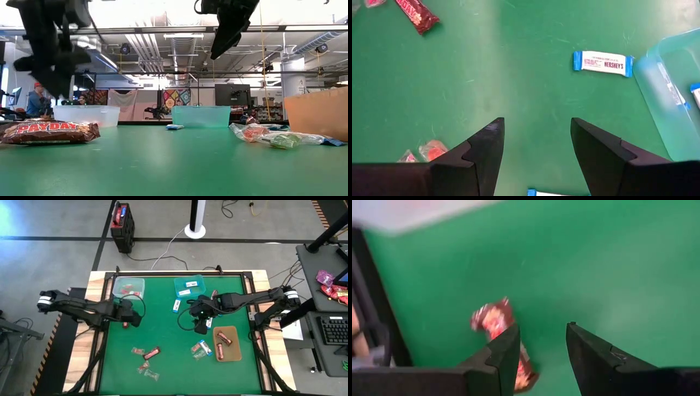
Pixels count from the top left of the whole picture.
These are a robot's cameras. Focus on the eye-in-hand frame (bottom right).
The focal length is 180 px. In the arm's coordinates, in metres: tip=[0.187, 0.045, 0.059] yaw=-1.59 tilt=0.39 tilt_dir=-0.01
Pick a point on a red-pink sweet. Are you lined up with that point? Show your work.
Red-pink sweet: at (494, 321)
Where the gripper would land: (538, 320)
Error right in the picture: about -0.042 m
Error up in the picture: about 0.001 m
Picture right, in the arm's axes = (cos(yaw), sin(yaw)) = (cos(-1.59), sin(-1.59)) = (-0.019, -1.000)
Picture up, in the arm's axes = (-sin(yaw), cos(yaw)) = (1.000, -0.019)
Move = error right * picture right + error up * picture up = -0.042 * (-0.019, -1.000) + 0.001 * (1.000, -0.019) = (0.002, 0.042) m
New position = tip + move = (0.187, 0.045) + (0.002, 0.042) = (0.189, 0.087) m
Length of the move = sqrt(0.002^2 + 0.042^2) = 0.042 m
Lined up (within 0.02 m)? 0.042 >= 0.02, so no
